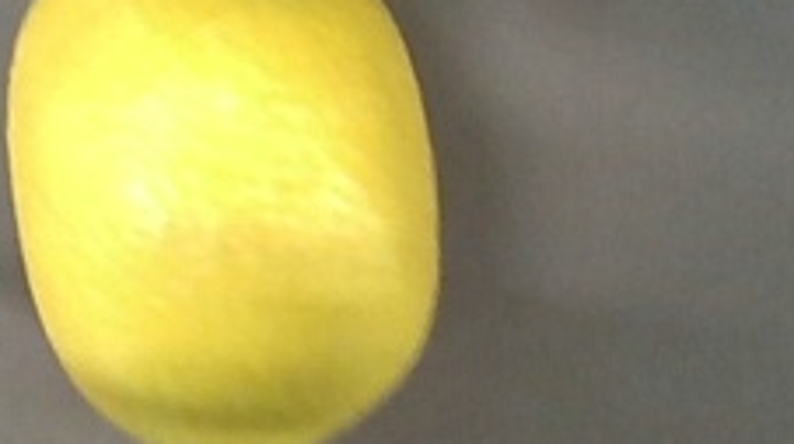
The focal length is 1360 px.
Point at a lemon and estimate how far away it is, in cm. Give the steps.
Pixel: (222, 169)
Endpoints: (12, 159), (431, 159)
Span in the image = 431 − 12 = 419 px
Physical span ≈ 5.9 cm
Depth = focal length × physical span ÷ span in the image = 1360 × 5.9 ÷ 419 = 19.2 cm
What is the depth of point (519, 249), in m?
0.24
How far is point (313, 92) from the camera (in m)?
0.18
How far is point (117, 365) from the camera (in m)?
0.19
